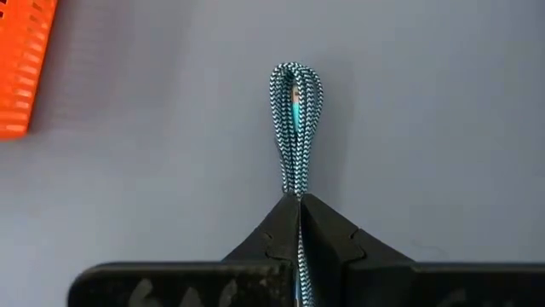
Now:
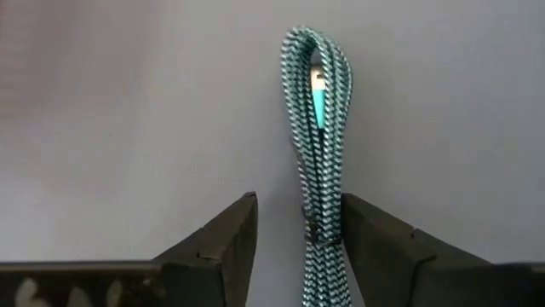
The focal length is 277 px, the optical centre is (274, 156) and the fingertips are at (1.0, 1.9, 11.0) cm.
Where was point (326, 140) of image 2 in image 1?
[298, 142]
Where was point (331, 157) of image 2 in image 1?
[301, 153]
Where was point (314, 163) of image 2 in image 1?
[290, 156]
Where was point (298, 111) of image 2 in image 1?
[280, 121]
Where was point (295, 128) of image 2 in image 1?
[277, 133]
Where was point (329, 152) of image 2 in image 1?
[300, 150]
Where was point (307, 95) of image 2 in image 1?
[288, 108]
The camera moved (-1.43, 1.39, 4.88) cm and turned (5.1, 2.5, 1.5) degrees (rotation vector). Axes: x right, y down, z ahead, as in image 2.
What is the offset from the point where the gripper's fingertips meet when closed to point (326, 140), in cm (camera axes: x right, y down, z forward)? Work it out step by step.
In image 1: (298, 142)
Lens distortion: small
Corrected for the turn = (298, 142) rotated by (-5.1, -2.5, -1.5) degrees = (286, 166)
Disparity in x = 286 - 326 = -40 px
Pixels from centre = 286 - 274 = 12 px
Depth = (focal length * move right - pixels from centre * move ahead) / disparity = (277 * (-1.43) - 12 * 4.88) / (-40) = (-396.11 - 58.56) / (-40) = -454.67 / (-40) = 11.4 cm
Right of the camera = (x - centre x) * depth / focal length = (326 - 274) * 11.4 / 277 = 2.1 cm
Down from the camera = (y - centre y) * depth / focal length = (140 - 156) * 11.4 / 277 = -0.7 cm
From the fingertips = (right, down, depth) - fingertips = (2.1, -0.7, 11.4) - (1.0, 1.9, 11.0) = (1.1, -2.6, 0.4) cm
Between the fingers? no
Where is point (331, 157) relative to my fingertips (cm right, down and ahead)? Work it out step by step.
In image 1: (301, 153)
Lens distortion: small
Corrected for the turn = (301, 153) rotated by (-5.1, -2.5, -1.5) degrees = (289, 177)
Disparity in x = 289 - 331 = -42 px
Pixels from centre = 289 - 274 = 15 px
Depth = (focal length * move right - pixels from centre * move ahead) / disparity = (277 * (-1.43) - 15 * 4.88) / (-42) = (-396.11 - 73.2) / (-42) = -469.31 / (-42) = 11.2 cm
Right of the camera = (x - centre x) * depth / focal length = (331 - 274) * 11.2 / 277 = 2.3 cm
Down from the camera = (y - centre y) * depth / focal length = (157 - 156) * 11.2 / 277 = 0.0 cm
From the fingertips = (right, down, depth) - fingertips = (2.3, 0.0, 11.2) - (1.0, 1.9, 11.0) = (1.3, -1.9, 0.2) cm
Between the fingers? maybe
